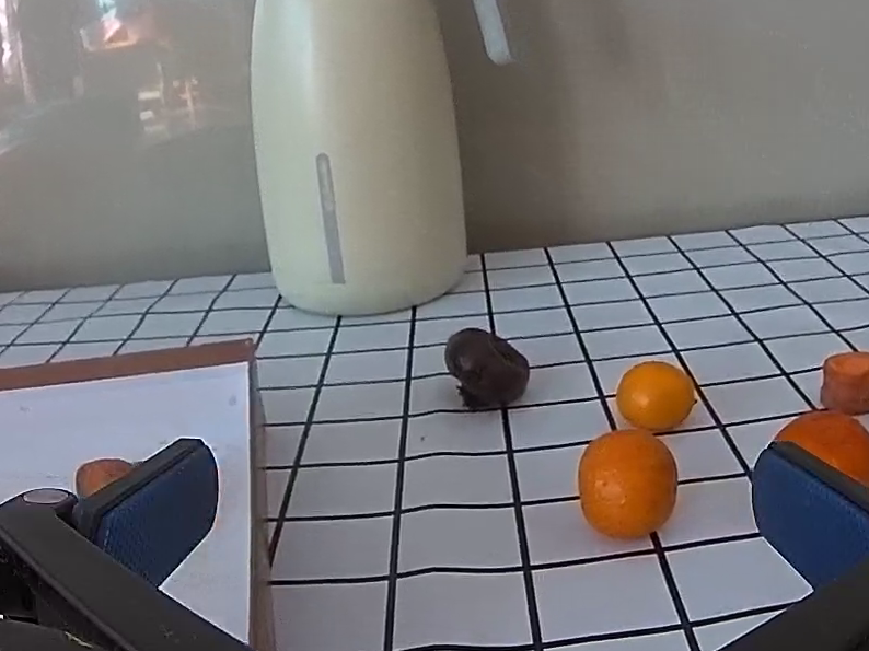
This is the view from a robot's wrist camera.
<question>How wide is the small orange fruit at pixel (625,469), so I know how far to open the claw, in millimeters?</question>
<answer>It's about 35 millimeters across.</answer>
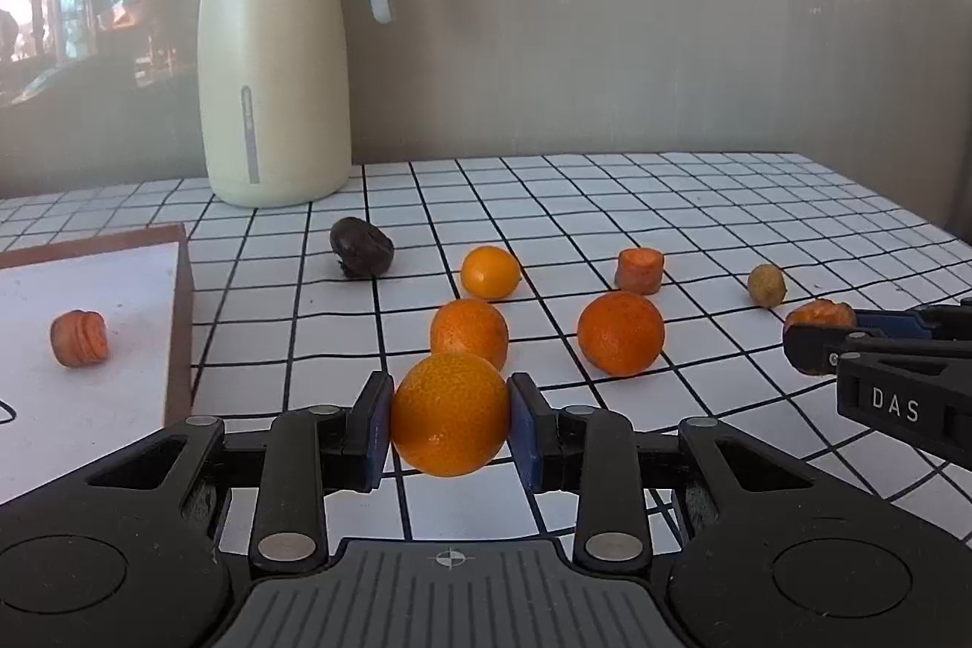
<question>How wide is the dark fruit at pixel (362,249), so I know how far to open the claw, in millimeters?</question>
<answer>It's about 33 millimeters across.</answer>
